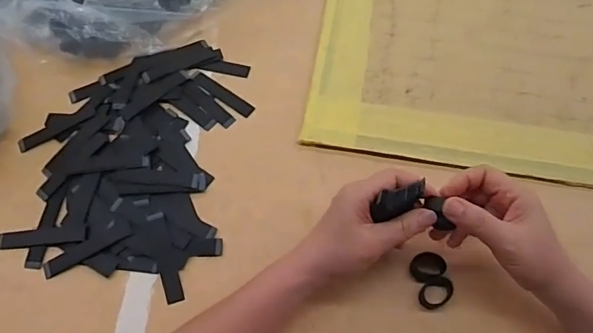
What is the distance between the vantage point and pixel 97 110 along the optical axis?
557 mm

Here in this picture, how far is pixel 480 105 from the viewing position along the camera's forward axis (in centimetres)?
55.9

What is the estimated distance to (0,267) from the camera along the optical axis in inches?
18.87

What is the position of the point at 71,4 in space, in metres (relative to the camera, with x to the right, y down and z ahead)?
(-0.246, -0.178, 0.521)

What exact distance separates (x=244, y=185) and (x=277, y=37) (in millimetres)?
206

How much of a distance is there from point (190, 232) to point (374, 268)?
7.52 inches

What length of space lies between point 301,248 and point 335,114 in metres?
0.20

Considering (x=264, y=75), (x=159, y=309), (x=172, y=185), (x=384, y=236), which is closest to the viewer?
(x=384, y=236)

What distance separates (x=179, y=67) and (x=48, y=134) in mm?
169

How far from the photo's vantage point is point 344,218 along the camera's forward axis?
0.41 m

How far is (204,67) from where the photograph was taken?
1.938 ft

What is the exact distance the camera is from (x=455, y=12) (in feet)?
1.99

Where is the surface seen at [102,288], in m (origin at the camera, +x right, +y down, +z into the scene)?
(-0.190, 0.119, 0.470)

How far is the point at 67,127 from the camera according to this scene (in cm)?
55.1

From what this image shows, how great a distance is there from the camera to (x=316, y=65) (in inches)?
22.99

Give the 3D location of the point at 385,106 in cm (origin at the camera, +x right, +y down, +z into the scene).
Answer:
(10.6, -7.2, 56.0)

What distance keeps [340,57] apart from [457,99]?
150 millimetres

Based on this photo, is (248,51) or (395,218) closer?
(395,218)

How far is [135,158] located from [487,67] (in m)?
0.44

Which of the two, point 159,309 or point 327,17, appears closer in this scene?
point 159,309

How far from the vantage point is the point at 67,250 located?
1.596 feet

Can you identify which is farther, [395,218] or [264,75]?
[264,75]

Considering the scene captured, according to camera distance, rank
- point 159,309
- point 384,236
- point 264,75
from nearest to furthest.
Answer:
point 384,236 → point 159,309 → point 264,75
